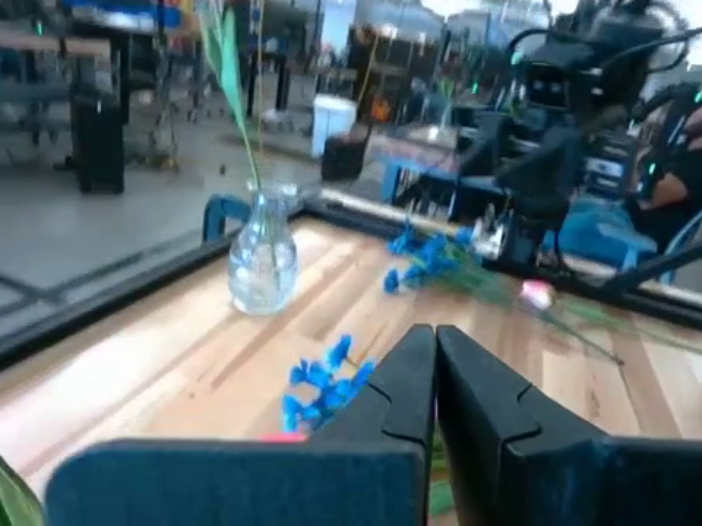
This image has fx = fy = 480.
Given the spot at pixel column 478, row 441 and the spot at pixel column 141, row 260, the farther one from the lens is the spot at pixel column 141, row 260.
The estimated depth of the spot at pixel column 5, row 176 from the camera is 326.1 cm.
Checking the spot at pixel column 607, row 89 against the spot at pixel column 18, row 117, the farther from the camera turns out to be the spot at pixel column 18, row 117.
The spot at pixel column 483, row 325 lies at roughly 56.0 cm from the camera.
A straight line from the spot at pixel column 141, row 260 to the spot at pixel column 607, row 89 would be 244.3 cm long.
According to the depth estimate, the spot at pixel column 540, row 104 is 41.8 cm from the camera.
